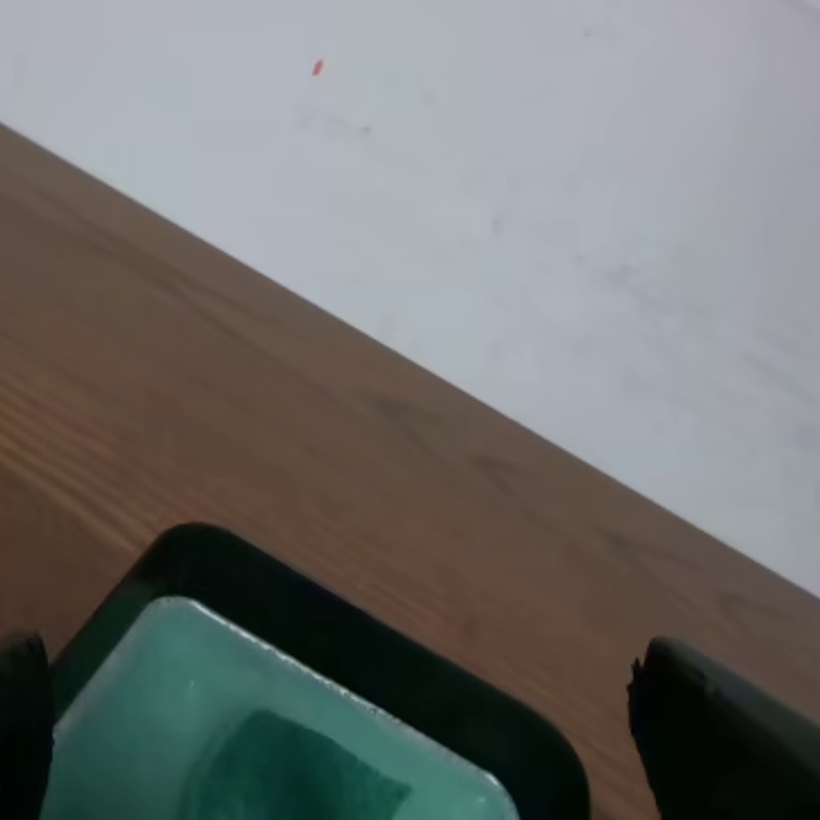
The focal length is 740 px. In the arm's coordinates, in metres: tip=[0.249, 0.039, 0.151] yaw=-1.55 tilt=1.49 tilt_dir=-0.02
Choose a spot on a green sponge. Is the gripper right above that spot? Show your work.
Green sponge: pixel (281, 775)
Spot straight below the gripper: below the picture
Gap right in the picture ~ 0.048 m
Gap up in the picture ~ 0.076 m
Picture right, in the arm's axes = (cos(yaw), sin(yaw)) = (cos(-1.55), sin(-1.55)) = (0.021, -1.000)
Picture up, in the arm's axes = (-sin(yaw), cos(yaw)) = (1.000, 0.021)
Move = gap right * picture right + gap up * picture up = 0.048 * (0.021, -1.000) + 0.076 * (1.000, 0.021) = (0.077, -0.046) m
New position = tip + move = (0.249, 0.039) + (0.077, -0.046) = (0.326, -0.007) m
Length of the move = sqrt(0.077**2 + (-0.046)**2) = 0.090 m
Lined up (within 0.02 m)? 0.090 >= 0.02, so no
